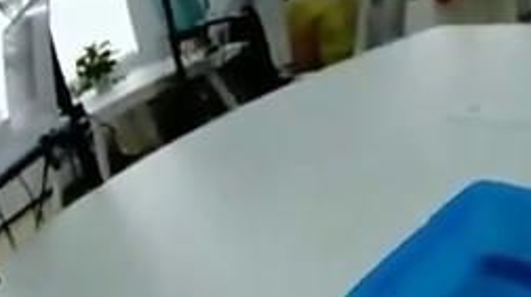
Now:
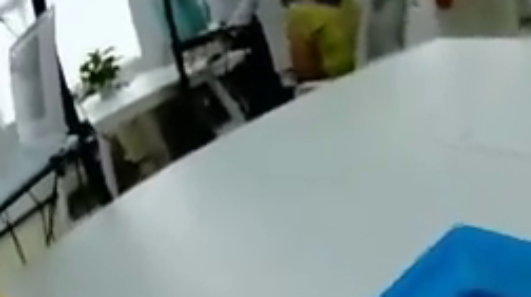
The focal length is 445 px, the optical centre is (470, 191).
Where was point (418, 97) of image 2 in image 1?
[423, 77]
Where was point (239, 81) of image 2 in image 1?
[236, 74]
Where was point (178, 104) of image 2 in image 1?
[174, 96]
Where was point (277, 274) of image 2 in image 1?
[275, 246]
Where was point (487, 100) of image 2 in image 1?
[495, 77]
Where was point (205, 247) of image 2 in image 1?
[198, 222]
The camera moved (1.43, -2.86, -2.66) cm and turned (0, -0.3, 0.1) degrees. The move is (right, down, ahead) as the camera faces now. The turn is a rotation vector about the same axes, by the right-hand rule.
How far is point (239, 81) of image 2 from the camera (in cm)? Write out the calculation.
Match in image 1: (236, 74)
Lens distortion: too large to triangulate
Estimated depth: about 206.3 cm
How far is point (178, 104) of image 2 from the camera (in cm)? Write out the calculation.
Match in image 1: (174, 96)
Lens distortion: too large to triangulate
Estimated depth: about 204.4 cm
